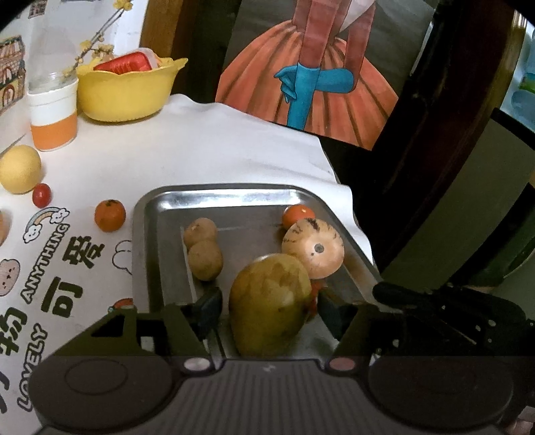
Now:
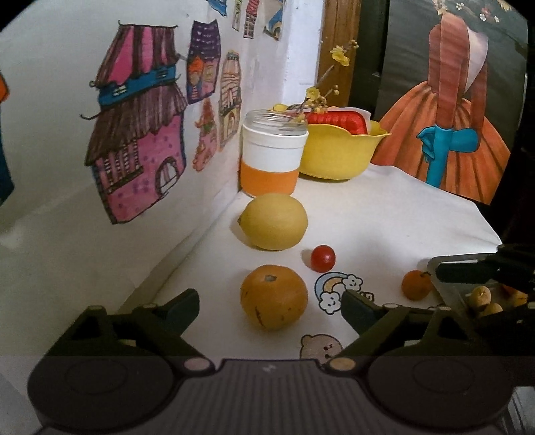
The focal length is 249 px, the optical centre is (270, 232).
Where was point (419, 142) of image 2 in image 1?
[277, 81]
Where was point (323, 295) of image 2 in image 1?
[30, 227]
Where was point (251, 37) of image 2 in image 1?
[40, 13]
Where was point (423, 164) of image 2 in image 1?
[283, 105]
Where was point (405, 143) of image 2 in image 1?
[261, 83]
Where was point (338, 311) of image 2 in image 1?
[33, 240]
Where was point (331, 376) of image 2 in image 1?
on the gripper
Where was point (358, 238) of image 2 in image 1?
[98, 173]
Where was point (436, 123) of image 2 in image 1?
[299, 62]
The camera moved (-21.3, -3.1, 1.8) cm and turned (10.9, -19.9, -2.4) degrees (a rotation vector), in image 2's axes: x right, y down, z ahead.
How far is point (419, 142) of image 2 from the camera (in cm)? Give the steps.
Match in image 1: (277, 81)
Lens distortion: too large to triangulate
Depth ≈ 66.7 cm
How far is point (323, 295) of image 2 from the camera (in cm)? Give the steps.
Match in image 1: (30, 227)
Lens distortion: too large to triangulate
Depth ≈ 20.5 cm
